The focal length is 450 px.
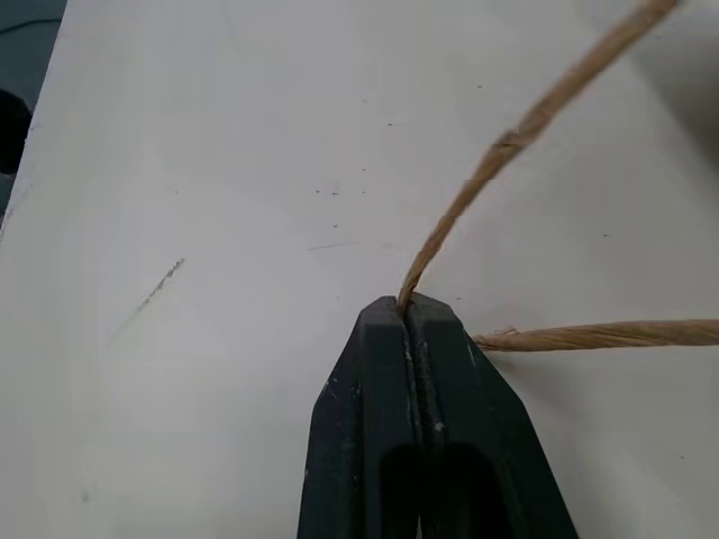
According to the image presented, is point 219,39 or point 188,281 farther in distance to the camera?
point 219,39

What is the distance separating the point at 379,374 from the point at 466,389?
0.043ft

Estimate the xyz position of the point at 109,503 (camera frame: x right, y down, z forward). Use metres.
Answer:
(-0.053, 0.051, 0.095)

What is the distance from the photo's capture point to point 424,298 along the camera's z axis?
0.298 feet

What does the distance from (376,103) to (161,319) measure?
0.097 m

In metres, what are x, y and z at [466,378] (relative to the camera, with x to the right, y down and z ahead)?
(0.017, 0.016, 0.066)

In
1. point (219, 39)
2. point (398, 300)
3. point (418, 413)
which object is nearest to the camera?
point (418, 413)

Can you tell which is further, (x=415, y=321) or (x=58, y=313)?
(x=58, y=313)

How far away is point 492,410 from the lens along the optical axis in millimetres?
64

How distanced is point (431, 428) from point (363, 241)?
70mm

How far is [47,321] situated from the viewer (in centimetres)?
11.3

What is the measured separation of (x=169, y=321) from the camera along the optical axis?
11.4 centimetres

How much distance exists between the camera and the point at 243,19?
17.3 cm

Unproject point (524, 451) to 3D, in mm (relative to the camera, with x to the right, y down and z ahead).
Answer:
(23, 25, 59)

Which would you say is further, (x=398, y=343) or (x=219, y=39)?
(x=219, y=39)

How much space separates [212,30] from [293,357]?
0.136m

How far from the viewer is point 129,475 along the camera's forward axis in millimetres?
97

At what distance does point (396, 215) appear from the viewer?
0.127m

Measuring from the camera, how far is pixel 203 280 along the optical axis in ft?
0.391

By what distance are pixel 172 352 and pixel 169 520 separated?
0.123 ft

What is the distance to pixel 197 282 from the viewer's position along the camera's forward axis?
119 millimetres

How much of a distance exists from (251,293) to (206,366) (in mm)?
22

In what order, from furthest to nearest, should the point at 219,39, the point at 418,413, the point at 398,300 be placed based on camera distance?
1. the point at 219,39
2. the point at 398,300
3. the point at 418,413
